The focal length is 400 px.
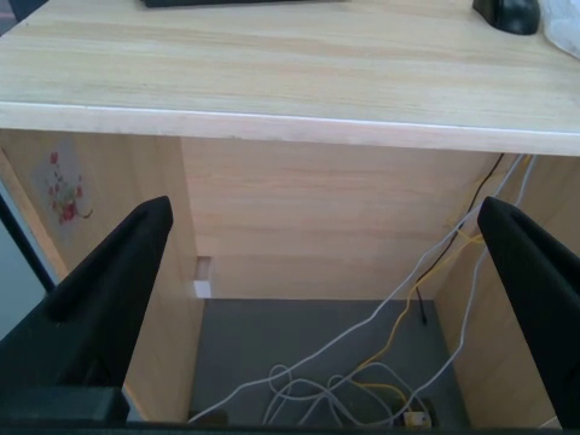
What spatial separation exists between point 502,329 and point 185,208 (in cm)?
76.8

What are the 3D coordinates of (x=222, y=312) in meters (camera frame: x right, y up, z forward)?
(-0.198, -0.280, 1.166)

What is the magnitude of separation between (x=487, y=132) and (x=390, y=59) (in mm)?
108

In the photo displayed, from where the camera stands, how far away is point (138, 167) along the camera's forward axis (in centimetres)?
57.1

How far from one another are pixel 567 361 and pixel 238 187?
841 millimetres

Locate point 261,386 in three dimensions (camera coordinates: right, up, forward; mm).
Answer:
(-77, -448, 1047)

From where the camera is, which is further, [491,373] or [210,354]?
[210,354]

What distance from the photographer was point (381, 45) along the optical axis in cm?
34.6

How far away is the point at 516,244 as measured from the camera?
0.112 metres

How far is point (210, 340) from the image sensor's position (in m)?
1.109

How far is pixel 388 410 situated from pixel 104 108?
103.9cm

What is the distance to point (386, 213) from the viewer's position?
0.974 m

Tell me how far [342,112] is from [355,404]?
0.965 metres

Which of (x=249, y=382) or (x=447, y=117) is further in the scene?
(x=249, y=382)

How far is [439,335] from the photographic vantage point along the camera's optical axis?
3.826 feet

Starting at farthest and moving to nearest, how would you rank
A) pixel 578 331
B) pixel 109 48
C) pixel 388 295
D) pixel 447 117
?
pixel 388 295
pixel 109 48
pixel 447 117
pixel 578 331

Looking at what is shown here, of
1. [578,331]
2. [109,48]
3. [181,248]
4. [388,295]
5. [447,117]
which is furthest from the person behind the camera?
[388,295]

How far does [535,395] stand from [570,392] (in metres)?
0.891

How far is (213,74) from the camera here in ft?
0.941

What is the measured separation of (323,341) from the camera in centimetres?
113.0

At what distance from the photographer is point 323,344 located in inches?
44.22

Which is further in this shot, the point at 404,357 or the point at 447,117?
the point at 404,357

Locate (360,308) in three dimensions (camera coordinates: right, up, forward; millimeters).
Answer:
(212, -279, 1199)
